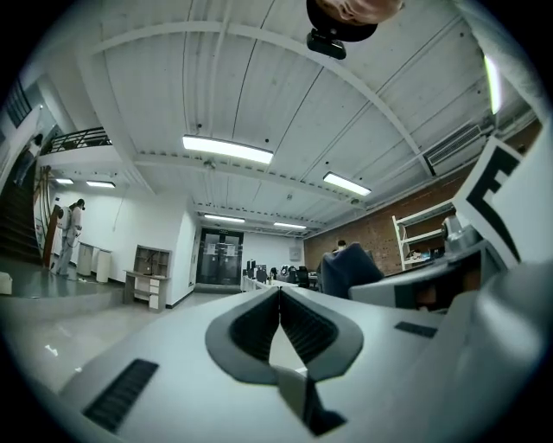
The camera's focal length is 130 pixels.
camera-to-spot at (294, 277) distance: 2.96 meters
Euclidean distance the spot at (294, 277) to the spot at (279, 176): 2.32 meters
distance from the spot at (337, 170) to the spot at (209, 257): 5.03 meters
the spot at (209, 257) camera range: 4.60 meters
